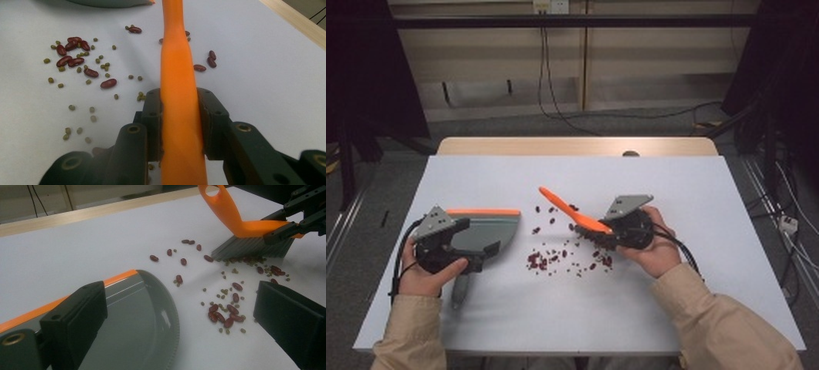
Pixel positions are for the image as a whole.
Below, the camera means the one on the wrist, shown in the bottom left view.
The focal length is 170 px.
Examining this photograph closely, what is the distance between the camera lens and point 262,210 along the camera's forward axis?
46.7 cm

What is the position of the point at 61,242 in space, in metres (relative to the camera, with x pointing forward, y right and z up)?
(0.286, -0.176, 0.061)

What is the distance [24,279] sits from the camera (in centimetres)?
22.2

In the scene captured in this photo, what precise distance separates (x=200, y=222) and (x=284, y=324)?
1.130ft

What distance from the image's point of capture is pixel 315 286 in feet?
0.866

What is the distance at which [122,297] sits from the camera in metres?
0.211

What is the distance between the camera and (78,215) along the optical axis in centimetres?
39.6

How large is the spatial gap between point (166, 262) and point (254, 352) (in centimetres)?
16.8

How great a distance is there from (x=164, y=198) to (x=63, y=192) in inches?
40.79

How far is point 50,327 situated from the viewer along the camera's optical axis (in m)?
0.059

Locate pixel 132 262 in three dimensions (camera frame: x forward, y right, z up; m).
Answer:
(0.265, -0.048, 0.024)

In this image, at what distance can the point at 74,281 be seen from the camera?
0.228m

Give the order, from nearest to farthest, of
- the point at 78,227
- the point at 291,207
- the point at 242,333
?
the point at 242,333
the point at 291,207
the point at 78,227

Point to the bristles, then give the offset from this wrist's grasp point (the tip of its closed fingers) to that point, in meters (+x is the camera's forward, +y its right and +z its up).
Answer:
(252,249), offset (0.173, 0.145, 0.056)

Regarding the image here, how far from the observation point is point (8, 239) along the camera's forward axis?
0.907ft

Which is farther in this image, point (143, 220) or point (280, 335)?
point (143, 220)

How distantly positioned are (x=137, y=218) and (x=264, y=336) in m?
0.319

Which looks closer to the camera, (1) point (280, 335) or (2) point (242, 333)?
(1) point (280, 335)
